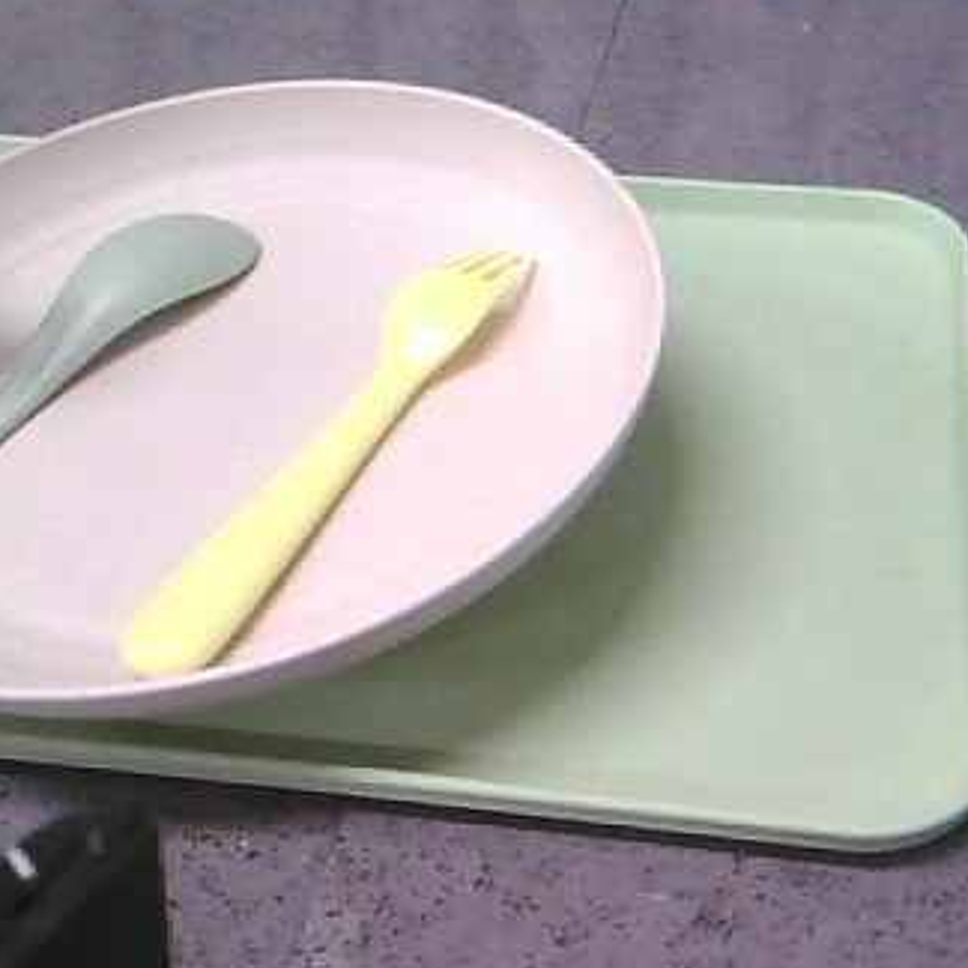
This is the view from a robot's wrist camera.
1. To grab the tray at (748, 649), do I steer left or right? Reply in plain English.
Right, no doubt.
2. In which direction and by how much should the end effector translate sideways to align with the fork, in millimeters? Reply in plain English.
Best guess: 100mm to the left.
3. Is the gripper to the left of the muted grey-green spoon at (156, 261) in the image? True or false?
false
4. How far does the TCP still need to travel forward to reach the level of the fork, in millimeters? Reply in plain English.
Approx. 225mm.
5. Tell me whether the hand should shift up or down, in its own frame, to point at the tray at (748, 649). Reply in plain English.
You'd move down.
